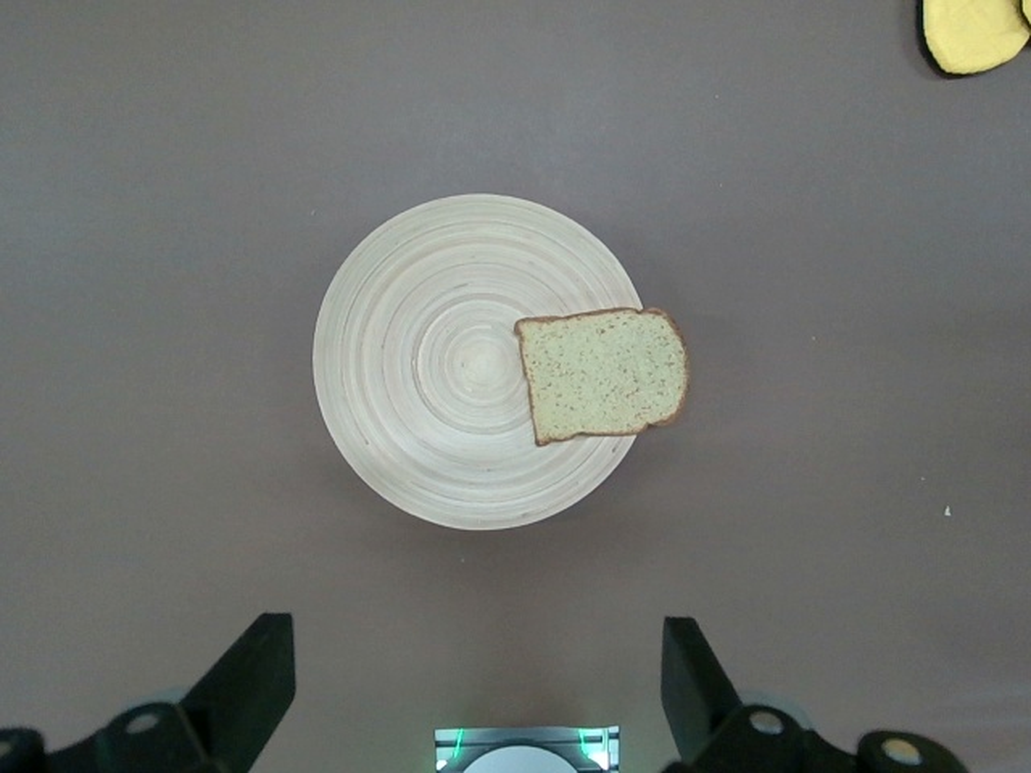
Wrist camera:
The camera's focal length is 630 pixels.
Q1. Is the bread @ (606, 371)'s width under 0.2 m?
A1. Yes

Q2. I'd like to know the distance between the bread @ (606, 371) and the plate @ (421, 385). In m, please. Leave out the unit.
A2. 0.172

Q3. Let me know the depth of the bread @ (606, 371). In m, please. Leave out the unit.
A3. 0.537

